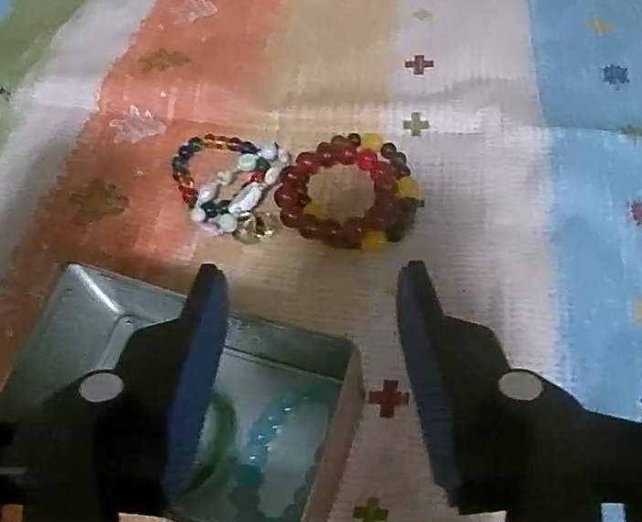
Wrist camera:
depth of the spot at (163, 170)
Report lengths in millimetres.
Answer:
349 millimetres
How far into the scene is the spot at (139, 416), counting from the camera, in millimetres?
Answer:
80 millimetres
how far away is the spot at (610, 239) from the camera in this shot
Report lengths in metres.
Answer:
0.290 metres
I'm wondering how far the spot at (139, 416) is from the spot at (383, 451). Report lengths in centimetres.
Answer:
19.6 centimetres
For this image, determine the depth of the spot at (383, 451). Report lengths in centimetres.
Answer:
25.6 centimetres
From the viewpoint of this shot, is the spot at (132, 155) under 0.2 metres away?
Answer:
Nope
